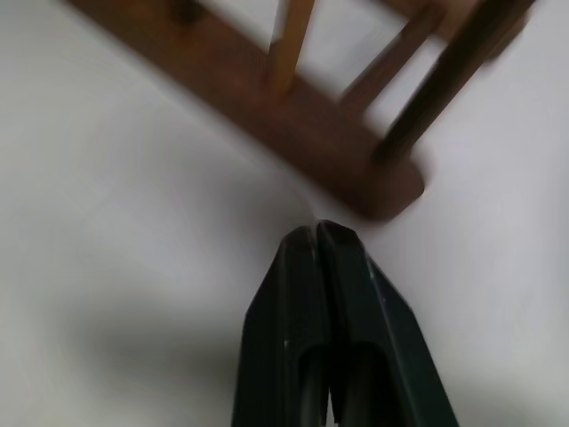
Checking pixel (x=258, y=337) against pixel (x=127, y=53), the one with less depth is pixel (x=258, y=337).
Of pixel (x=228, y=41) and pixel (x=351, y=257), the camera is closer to pixel (x=351, y=257).
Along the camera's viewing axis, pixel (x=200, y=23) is 13.0 cm out.
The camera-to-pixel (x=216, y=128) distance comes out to 11.7 cm.
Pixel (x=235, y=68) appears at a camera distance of 12.5 cm.
